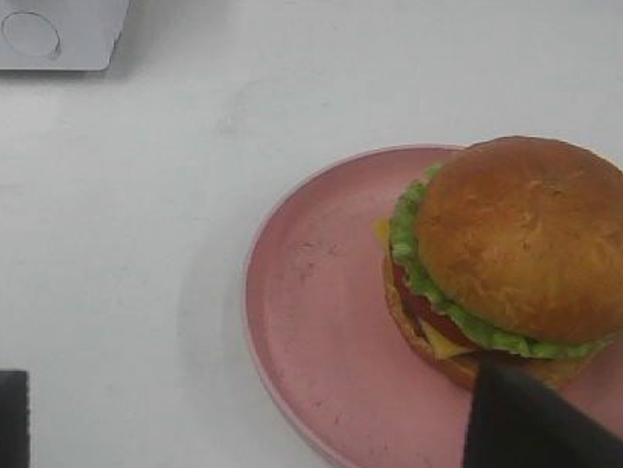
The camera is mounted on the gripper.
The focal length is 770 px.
1. Is the round pink plate at x=325, y=330 farther from the camera than the burger at x=520, y=257, or is it the other way around?
The round pink plate.
2. Is point x=536, y=402 farther from the camera than point x=223, y=401, or is it the other way around?
Point x=223, y=401.
3. Is point x=359, y=131 farther from the camera than point x=156, y=434, or is it the other way around?
Point x=359, y=131.
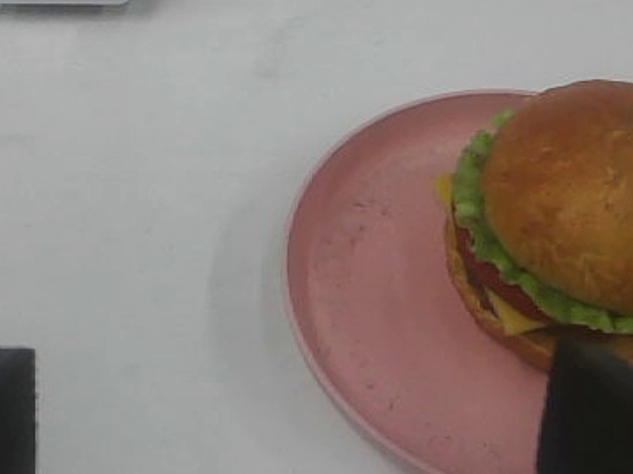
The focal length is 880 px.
4. Is the round pink plate at x=378, y=302 farther from the camera than the burger at x=616, y=205, or is it the other way around?
The round pink plate.
5. Is point x=348, y=29 farther from the camera than point x=602, y=365, or is it the other way around?
Point x=348, y=29.
6. Is point x=80, y=256 farther from the camera than point x=623, y=436, or is it the other way around?
Point x=80, y=256.
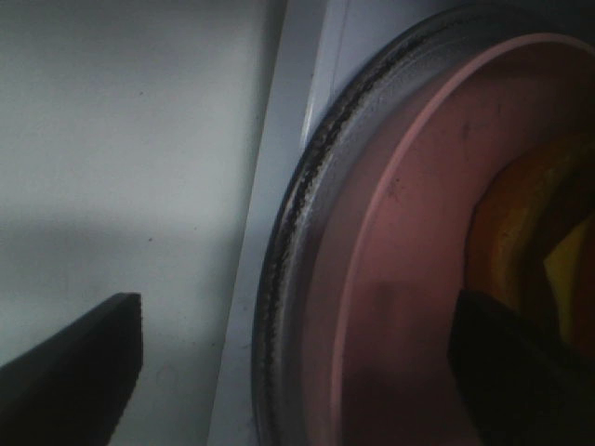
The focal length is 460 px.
7. Is point x=503, y=394 farther from the camera than point x=522, y=267, or is it the other way around?
Point x=522, y=267.
